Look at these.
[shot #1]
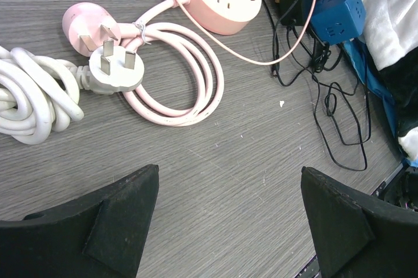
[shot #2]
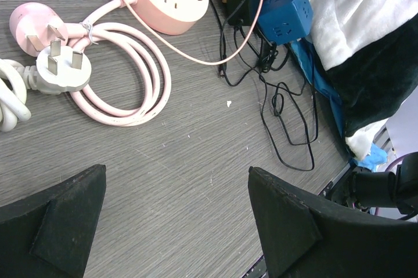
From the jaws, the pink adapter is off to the left as seen in the photo.
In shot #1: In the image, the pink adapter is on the left.
